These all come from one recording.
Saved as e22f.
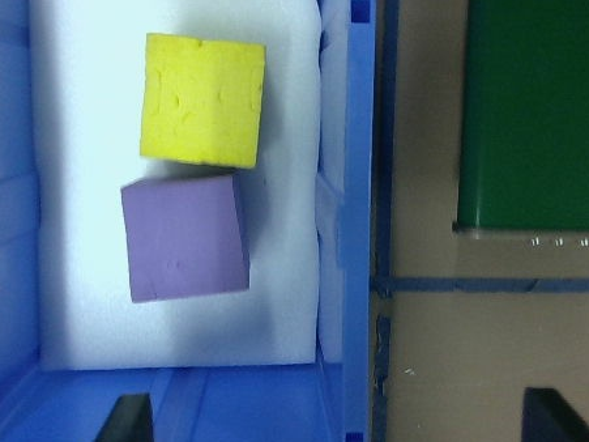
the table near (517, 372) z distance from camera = 17.0 inches
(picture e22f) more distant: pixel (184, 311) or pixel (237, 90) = Pixel (184, 311)
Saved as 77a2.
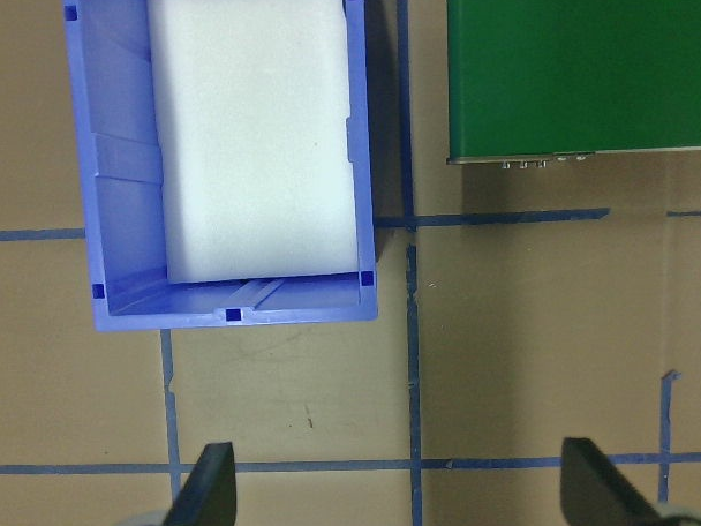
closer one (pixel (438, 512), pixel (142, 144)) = Pixel (142, 144)
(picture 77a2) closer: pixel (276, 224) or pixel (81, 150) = Pixel (81, 150)
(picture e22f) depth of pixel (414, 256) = 16.3 inches
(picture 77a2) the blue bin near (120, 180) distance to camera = 15.9 inches
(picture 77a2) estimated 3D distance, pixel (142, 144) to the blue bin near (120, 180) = 1.9 inches
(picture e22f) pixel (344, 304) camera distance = 10.8 inches
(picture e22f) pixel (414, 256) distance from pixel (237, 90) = 7.1 inches
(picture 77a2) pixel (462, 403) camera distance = 20.4 inches
